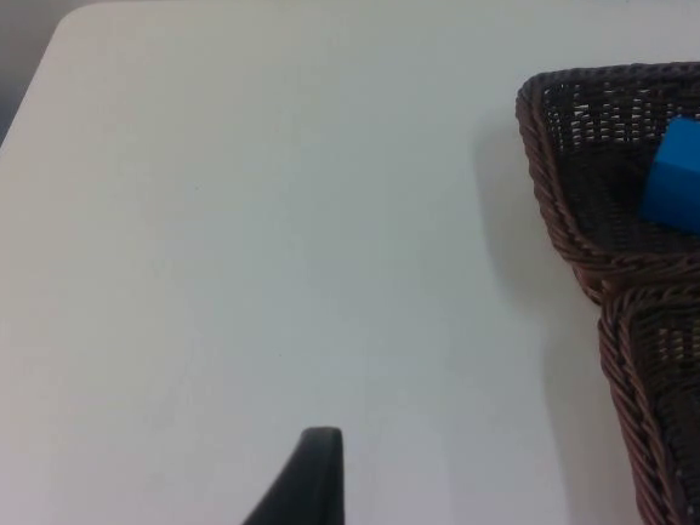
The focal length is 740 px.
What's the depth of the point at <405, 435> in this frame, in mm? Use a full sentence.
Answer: In camera coordinates, the point at <405, 435> has a depth of 426 mm.
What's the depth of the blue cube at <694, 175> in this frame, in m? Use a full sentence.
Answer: The blue cube at <694, 175> appears at a camera distance of 0.462 m.
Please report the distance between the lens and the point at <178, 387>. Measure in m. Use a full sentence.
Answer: Relative to the camera, the point at <178, 387> sits at a depth of 0.456 m.
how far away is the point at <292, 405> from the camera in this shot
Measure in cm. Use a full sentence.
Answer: From the viewpoint of this photo, the point at <292, 405> is 44.3 cm away.
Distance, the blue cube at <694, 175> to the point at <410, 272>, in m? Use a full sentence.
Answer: The distance from the blue cube at <694, 175> to the point at <410, 272> is 0.188 m.
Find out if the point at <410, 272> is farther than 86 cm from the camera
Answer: no
